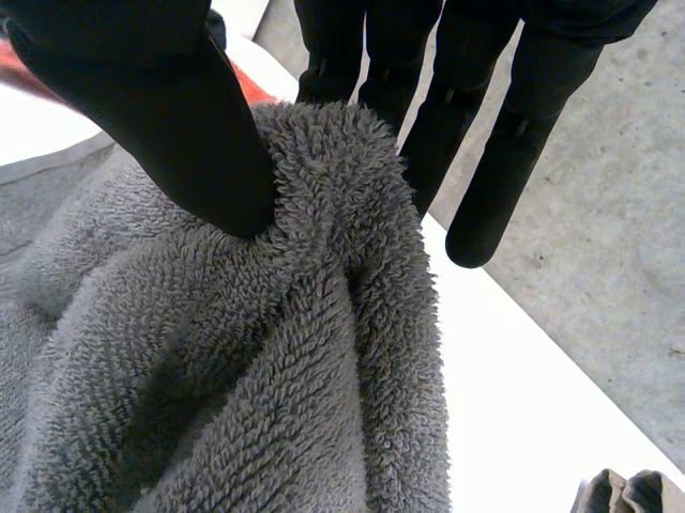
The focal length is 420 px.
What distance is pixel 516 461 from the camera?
1.256 ft

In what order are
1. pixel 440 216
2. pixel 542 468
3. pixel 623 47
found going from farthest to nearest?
pixel 440 216
pixel 623 47
pixel 542 468

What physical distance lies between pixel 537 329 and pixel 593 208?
19.2 centimetres

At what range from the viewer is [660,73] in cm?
52.6

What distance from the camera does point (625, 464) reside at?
1.586 feet

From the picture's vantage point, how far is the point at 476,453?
1.189 feet

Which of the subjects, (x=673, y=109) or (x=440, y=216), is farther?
(x=440, y=216)

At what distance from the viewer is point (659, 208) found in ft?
1.766

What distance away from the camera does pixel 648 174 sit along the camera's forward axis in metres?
0.542

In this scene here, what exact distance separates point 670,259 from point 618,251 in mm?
58

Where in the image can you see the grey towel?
[278,362]

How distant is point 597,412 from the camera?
1.783 ft

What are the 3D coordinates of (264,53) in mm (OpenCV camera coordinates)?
(-162, -438, 922)

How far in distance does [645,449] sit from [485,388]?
0.944 ft

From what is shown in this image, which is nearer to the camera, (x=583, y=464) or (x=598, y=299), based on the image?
(x=583, y=464)

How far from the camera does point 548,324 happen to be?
63.6 cm

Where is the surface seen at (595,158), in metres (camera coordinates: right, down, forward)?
(0.355, -0.130, 0.577)

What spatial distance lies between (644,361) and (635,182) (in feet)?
0.797
